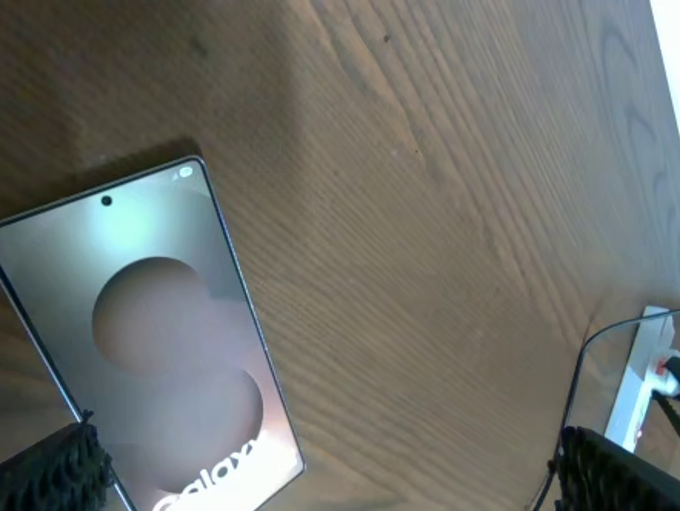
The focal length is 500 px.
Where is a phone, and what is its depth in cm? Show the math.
Location: (116, 268)
Opposite edges: (65, 398), (260, 331)
Apparent size = sqrt((260 - 65)^2 + (398 - 331)^2) = 206 px
Real size ≈ 7.7 cm
Depth = focal length * real size / apparent size = 500 * 7.7 / 206 = 18.7 cm
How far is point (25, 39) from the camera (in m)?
0.152
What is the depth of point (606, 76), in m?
0.458
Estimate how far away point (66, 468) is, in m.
0.081
